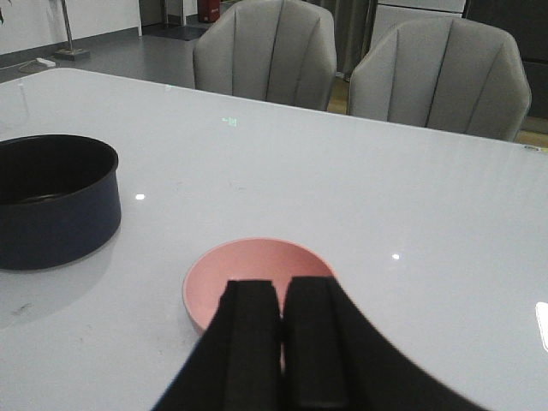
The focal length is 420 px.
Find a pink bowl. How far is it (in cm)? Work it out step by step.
Position in the image: (248, 259)
Opposite edges: (182, 297), (318, 256)
Apparent size = √((318 - 182)² + (297 - 256)²) = 142 px
True size ≈ 13.6 cm
Distance from the camera = focal length · true size / apparent size = 420 · 13.6 / 142 = 40.2 cm
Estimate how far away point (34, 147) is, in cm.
53.3
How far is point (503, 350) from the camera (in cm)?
39.5
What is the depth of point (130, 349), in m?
0.37
